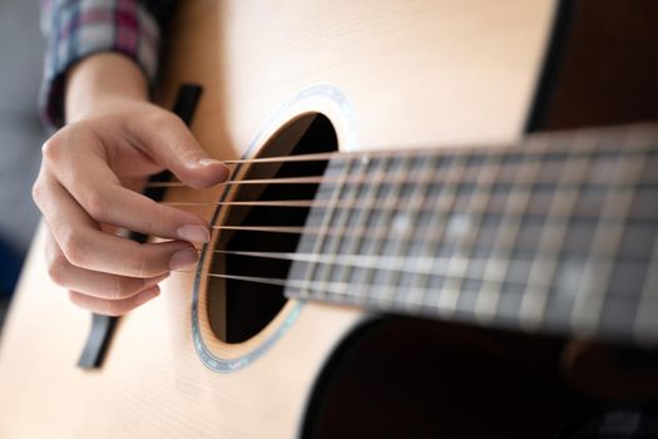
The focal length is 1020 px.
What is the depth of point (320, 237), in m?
0.351
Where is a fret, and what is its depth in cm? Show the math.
Pixel: (604, 246)
Endpoints: (580, 331), (629, 157)
Size in the image = sqrt((629 - 580)^2 + (331 - 157)^2) = 181 px
Actual size ≈ 4.9 cm
Depth = focal length * actual size / size in the image = 1020 * 4.9 / 181 = 27.6 cm
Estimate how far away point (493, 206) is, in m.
0.301
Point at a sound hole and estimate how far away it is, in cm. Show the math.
Pixel: (250, 296)
Endpoints: (224, 341), (312, 113)
Size in the image = sqrt((312 - 224)^2 + (341 - 113)^2) = 244 px
Actual size ≈ 10.6 cm
Depth = focal length * actual size / size in the image = 1020 * 10.6 / 244 = 44.3 cm
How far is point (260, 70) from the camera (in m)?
0.471
